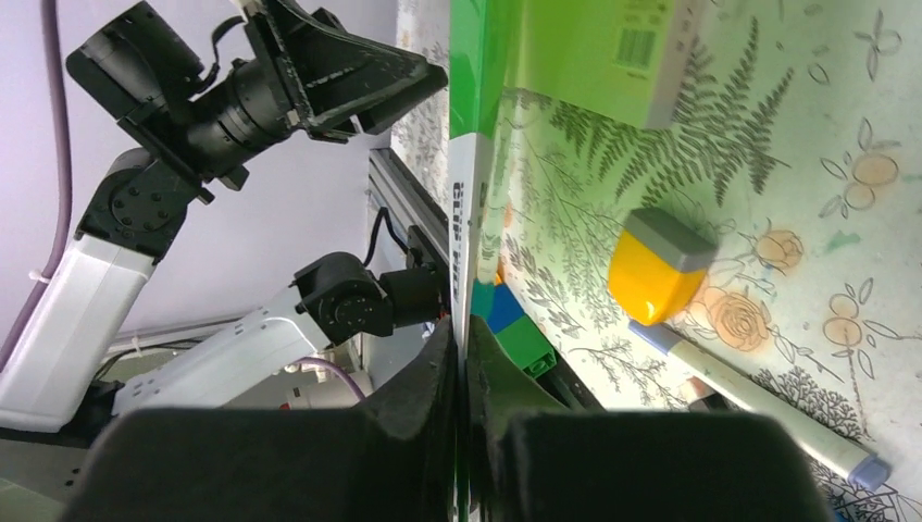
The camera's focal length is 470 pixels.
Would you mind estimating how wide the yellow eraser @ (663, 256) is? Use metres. About 0.044 metres, judging by the image.
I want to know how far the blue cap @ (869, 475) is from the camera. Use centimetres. About 17.0 centimetres from the camera.
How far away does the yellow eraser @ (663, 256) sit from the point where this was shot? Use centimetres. 22.4 centimetres.
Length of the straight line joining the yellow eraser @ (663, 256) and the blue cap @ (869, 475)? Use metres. Estimated: 0.111 metres.
